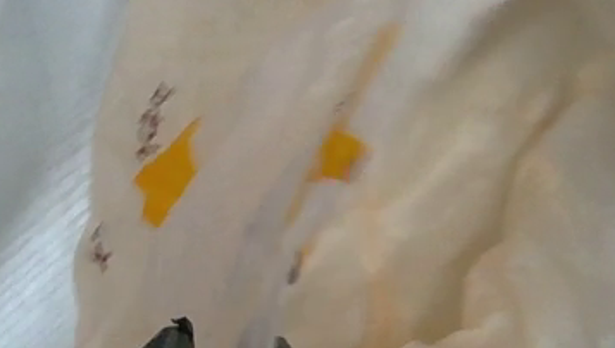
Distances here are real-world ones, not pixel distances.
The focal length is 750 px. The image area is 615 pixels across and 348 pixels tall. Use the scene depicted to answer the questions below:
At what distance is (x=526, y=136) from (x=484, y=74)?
0.034m

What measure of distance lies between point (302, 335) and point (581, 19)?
18.6 cm

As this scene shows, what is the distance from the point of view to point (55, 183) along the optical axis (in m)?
0.307

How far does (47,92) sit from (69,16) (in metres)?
0.034

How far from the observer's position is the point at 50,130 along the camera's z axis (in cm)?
31.0

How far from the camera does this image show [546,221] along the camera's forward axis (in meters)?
0.342

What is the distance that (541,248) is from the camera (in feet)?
1.112

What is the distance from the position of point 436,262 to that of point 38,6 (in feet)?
0.665

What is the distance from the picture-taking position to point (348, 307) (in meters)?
0.314

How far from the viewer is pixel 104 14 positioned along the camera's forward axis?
0.323m

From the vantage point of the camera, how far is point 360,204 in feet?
1.062

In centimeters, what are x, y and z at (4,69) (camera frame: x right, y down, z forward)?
(-12.6, -4.3, 30.8)

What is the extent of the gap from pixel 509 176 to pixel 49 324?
0.212 m

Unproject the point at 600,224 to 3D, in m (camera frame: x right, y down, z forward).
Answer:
(0.129, 0.023, 0.341)

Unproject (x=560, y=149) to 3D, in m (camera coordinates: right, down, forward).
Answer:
(0.113, -0.010, 0.348)

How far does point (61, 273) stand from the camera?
30.3cm

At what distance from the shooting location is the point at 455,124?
337 millimetres

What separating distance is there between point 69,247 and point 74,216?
13 mm
